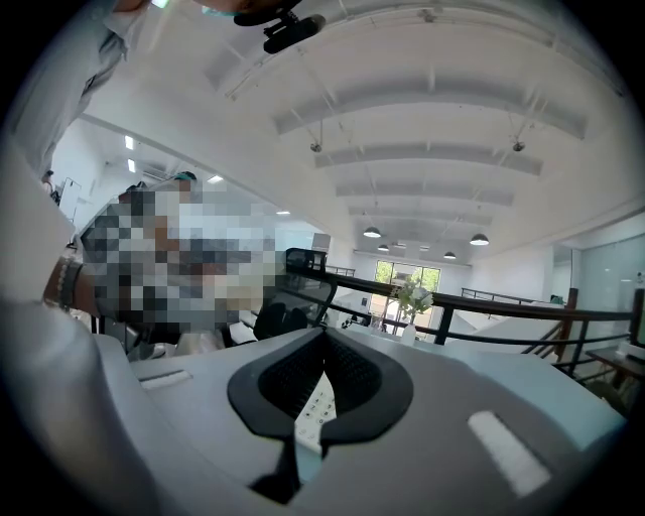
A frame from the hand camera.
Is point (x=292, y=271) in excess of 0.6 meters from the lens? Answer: Yes
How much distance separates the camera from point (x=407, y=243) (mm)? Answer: 6240 millimeters
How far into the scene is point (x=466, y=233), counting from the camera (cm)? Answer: 438.3 centimeters
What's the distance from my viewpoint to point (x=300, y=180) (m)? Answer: 3.845 meters
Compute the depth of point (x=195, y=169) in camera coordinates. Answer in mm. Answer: 3270 millimeters
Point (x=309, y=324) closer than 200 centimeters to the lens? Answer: Yes
